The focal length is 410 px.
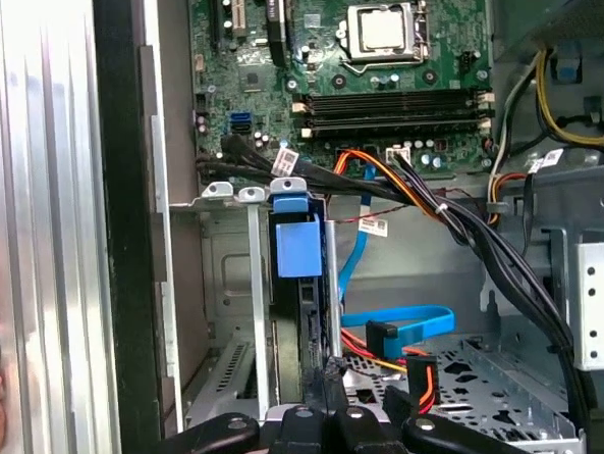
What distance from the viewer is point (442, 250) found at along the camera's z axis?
0.356m

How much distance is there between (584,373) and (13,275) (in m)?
0.433

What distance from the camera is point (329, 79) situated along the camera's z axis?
332mm

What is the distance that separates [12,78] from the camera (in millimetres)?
349

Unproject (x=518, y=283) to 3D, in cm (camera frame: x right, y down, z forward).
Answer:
(12.6, 3.3, 23.5)

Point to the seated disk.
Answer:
[299, 248]

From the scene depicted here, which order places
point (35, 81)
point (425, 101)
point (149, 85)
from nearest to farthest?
point (149, 85) < point (425, 101) < point (35, 81)

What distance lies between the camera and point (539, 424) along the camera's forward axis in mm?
221

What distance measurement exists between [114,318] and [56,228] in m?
0.224

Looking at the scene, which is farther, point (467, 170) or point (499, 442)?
point (467, 170)

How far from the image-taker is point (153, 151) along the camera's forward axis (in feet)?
0.601

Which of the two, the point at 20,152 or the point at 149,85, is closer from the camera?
the point at 149,85

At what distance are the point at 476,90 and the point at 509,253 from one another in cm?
14.2

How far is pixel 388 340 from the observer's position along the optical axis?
0.526ft

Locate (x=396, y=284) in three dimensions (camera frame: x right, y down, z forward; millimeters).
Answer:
(83, 50, 356)

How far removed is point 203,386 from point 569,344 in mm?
213

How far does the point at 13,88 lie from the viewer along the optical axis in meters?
0.349

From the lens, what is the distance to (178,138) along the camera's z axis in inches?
11.36
